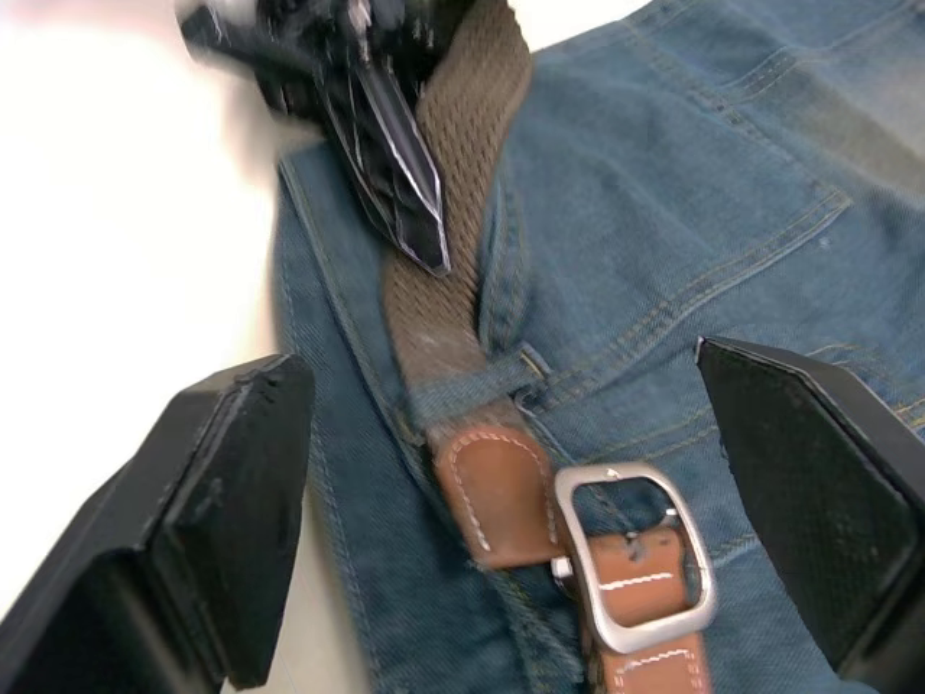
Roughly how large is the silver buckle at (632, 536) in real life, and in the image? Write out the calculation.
True span: about 4.2 cm
Edges: (612, 466), (663, 641)
Span in pixels = sqrt((663 - 612)^2 + (641 - 466)^2) = 182 px
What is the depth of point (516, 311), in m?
0.19
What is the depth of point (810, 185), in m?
0.25
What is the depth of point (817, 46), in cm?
31.6
